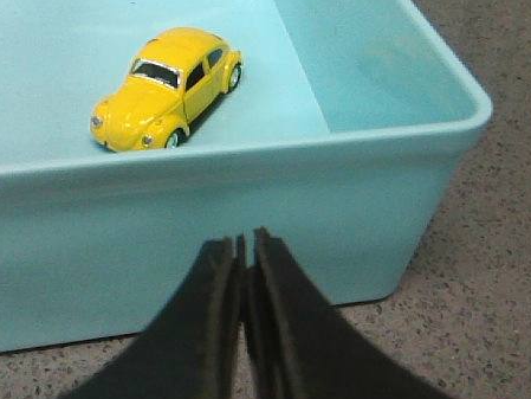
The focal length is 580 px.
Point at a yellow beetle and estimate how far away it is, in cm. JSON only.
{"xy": [187, 65], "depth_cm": 30.6}
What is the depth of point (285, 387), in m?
0.072
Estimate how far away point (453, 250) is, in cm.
26.7
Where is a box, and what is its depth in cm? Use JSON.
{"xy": [13, 235], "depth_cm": 17.5}
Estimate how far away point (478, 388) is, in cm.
21.8
